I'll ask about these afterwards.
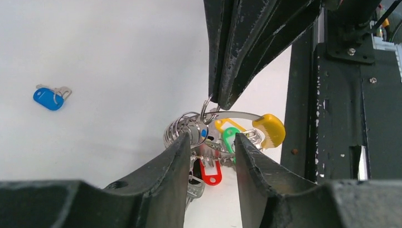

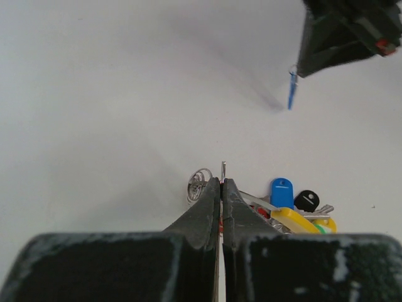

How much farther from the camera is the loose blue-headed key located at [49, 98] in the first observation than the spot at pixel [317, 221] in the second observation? 0.073 m
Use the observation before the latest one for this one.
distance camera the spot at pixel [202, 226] 0.248 m
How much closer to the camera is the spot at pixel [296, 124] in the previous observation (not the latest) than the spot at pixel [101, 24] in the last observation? 0.112 m
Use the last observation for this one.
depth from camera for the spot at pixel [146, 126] 0.325 m
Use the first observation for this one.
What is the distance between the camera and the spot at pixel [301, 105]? 0.324 m
